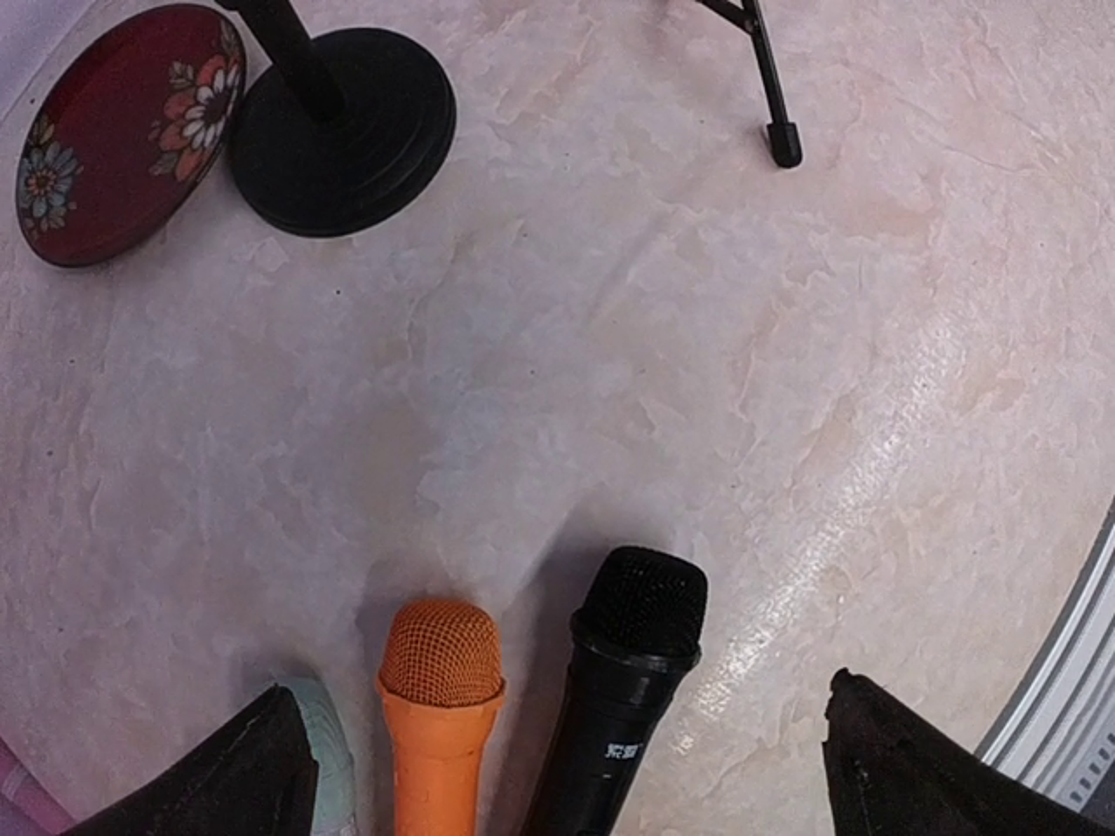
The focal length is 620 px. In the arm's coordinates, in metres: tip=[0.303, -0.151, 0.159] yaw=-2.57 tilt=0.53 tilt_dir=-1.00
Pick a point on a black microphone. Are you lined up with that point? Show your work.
Black microphone: pixel (636, 626)
Spot straight below the gripper: (564, 572)
Offset right in the image: about 0.024 m
Offset up in the image: about -0.012 m
Image right, in the arm's axes = (cos(yaw), sin(yaw)) = (cos(-2.57), sin(-2.57)) = (-0.841, -0.541)
Image up, in the arm's axes = (-sin(yaw), cos(yaw)) = (0.541, -0.841)
Move = offset right * image right + offset up * image up = 0.024 * (-0.841, -0.541) + (-0.012) * (0.541, -0.841) = (-0.027, -0.003) m
New position = tip + move = (0.303, -0.151) + (-0.027, -0.003) = (0.276, -0.154) m
Distance to move = sqrt((-0.027)^2 + (-0.003)^2) = 0.027 m
Lined up (within 0.02 m)? 0.027 >= 0.02, so no
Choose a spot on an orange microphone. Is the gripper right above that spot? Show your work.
Orange microphone: pixel (439, 683)
Spot straight below the gripper: (564, 572)
Offset right in the image: about -0.044 m
Offset up in the image: about -0.032 m
Image right, in the arm's axes = (cos(yaw), sin(yaw)) = (cos(-2.57), sin(-2.57)) = (-0.841, -0.541)
Image up, in the arm's axes = (-sin(yaw), cos(yaw)) = (0.541, -0.841)
Move = offset right * image right + offset up * image up = -0.044 * (-0.841, -0.541) + (-0.032) * (0.541, -0.841) = (0.020, 0.051) m
New position = tip + move = (0.303, -0.151) + (0.020, 0.051) = (0.323, -0.100) m
Distance to move = sqrt(0.020^2 + 0.051^2) = 0.055 m
Lined up (within 0.02 m)? 0.055 >= 0.02, so no
